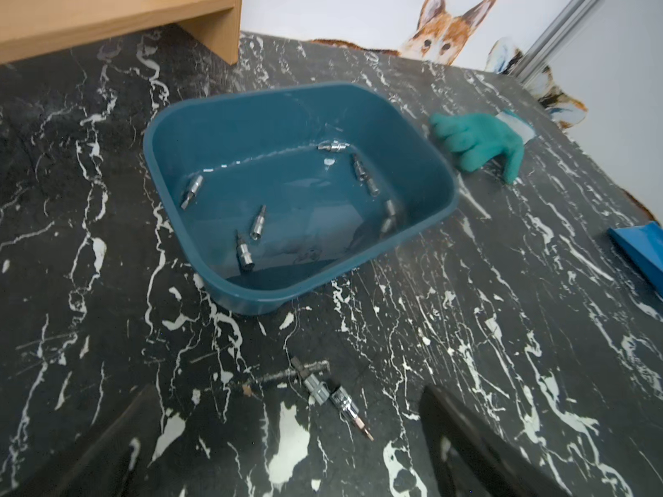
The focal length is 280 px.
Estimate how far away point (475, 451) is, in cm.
7.0
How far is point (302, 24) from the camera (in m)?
0.453
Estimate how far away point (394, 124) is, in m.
0.290
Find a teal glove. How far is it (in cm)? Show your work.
Position in the image: (478, 135)
Edge pixels: (434, 131), (523, 155)
Size in pixels = √((523 − 434)² + (155 − 131)²) = 92 px
True size ≈ 13.1 cm
Distance from the camera = focal length × true size / size in pixels = 280 × 13.1 / 92 = 39.9 cm
